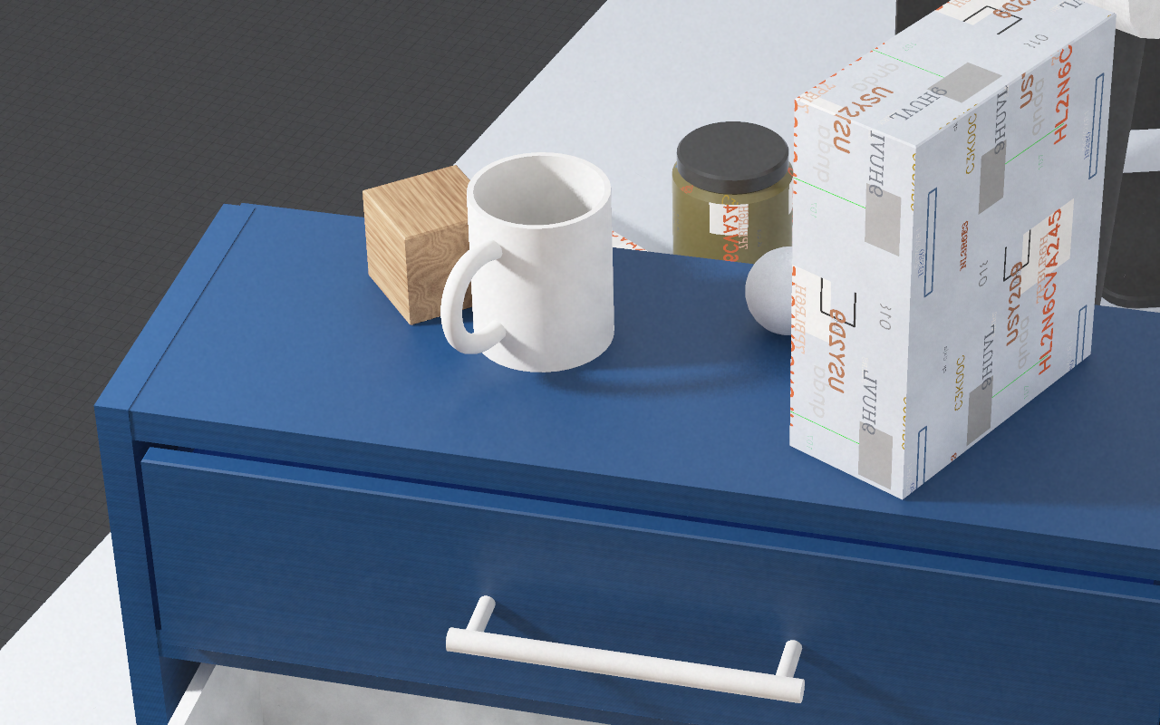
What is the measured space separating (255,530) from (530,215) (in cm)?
20.3

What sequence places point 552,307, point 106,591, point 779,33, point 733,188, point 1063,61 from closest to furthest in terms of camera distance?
point 1063,61 < point 552,307 < point 106,591 < point 733,188 < point 779,33

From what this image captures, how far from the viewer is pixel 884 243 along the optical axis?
143.9 centimetres

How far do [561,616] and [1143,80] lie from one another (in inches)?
37.30

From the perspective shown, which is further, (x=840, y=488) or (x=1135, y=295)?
(x=1135, y=295)

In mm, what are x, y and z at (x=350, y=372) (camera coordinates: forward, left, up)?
(1600, 110, -5)

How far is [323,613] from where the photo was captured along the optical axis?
160.4 centimetres

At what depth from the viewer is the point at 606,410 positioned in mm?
1569

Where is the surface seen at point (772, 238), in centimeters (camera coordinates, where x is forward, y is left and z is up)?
(238.9, -13.8, 8.8)

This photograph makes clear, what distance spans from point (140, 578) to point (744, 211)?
82.7 cm

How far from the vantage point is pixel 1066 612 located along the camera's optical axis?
1490 millimetres

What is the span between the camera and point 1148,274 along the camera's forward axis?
94.26 inches

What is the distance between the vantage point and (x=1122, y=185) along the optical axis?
98.16 inches

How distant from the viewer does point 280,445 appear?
1.57 m

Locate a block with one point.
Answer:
[417,239]

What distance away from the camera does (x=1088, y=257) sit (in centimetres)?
155.7

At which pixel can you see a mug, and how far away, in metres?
(536, 265), 1.561 metres

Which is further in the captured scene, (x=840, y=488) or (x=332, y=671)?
(x=332, y=671)

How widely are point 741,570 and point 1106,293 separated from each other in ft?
3.01
